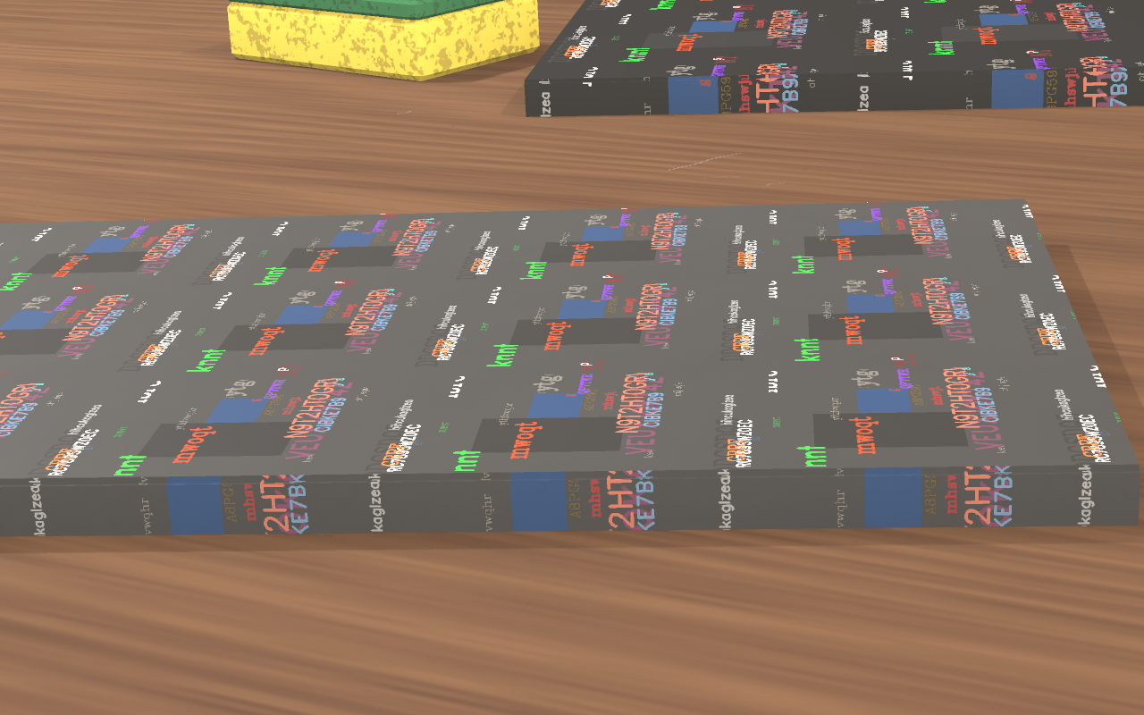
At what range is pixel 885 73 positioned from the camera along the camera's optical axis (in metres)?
0.621

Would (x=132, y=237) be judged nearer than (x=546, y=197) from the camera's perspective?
Yes

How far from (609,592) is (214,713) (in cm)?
6.2

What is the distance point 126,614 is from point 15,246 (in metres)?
0.186

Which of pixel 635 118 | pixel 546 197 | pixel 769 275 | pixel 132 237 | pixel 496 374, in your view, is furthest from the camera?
pixel 635 118

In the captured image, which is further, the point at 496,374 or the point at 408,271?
the point at 408,271

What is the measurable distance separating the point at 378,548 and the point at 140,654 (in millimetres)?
46

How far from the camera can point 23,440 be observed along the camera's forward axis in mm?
368

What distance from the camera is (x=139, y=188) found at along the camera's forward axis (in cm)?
57.7

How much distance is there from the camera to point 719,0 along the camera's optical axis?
29.55 inches

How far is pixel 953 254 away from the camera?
17.62 inches

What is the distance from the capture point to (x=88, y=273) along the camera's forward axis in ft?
1.524

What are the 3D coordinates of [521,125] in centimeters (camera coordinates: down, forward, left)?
(-6.6, 62.7, 1.4)

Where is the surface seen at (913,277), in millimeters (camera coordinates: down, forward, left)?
(-16, 433, -67)

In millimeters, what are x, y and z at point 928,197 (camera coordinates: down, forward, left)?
(-38, 529, -85)

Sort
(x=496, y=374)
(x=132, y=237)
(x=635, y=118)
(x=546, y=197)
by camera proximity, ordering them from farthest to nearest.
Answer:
(x=635, y=118)
(x=546, y=197)
(x=132, y=237)
(x=496, y=374)

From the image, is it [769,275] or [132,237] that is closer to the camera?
[769,275]

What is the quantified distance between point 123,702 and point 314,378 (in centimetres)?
10.6

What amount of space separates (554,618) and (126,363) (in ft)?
0.411

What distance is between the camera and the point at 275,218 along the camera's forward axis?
19.74 inches

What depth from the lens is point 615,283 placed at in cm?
43.9

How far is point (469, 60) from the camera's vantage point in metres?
0.708
